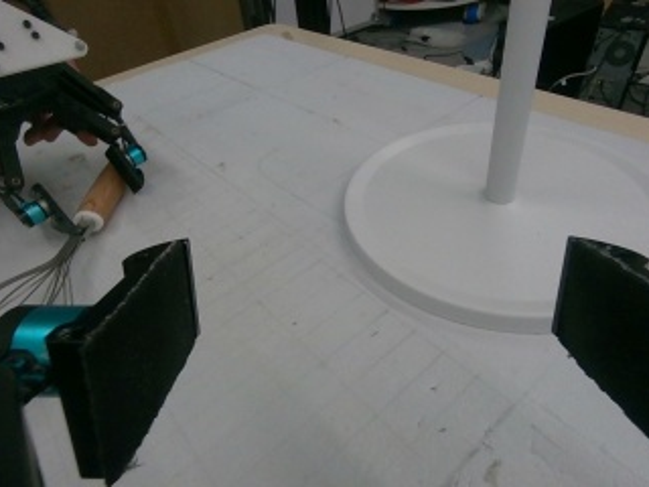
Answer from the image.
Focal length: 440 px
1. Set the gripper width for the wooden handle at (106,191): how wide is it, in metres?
~0.023m
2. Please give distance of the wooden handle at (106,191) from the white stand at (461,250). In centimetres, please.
~26.5cm
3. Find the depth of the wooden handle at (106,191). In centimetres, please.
~33.9cm
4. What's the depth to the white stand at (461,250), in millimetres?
~256mm
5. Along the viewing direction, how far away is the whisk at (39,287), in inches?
~11.4in
